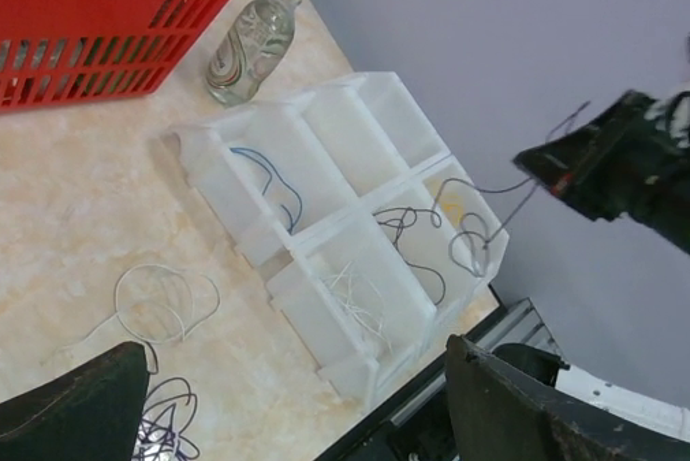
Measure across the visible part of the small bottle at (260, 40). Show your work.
Real size ≈ 6.1 cm
Endpoints: (235, 23), (283, 55)
Apparent size = √((283 − 235)² + (55 − 23)²) = 58 px
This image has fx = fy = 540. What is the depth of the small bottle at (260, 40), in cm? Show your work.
Distance = focal length × real size ÷ apparent size = 540 × 6.1 ÷ 58 = 56.8 cm
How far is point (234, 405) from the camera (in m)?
0.504
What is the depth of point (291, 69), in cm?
76.2
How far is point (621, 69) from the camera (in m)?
0.667
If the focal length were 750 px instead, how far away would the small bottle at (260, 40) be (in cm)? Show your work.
Distance = focal length × real size ÷ apparent size = 750 × 6.1 ÷ 58 = 78.9 cm
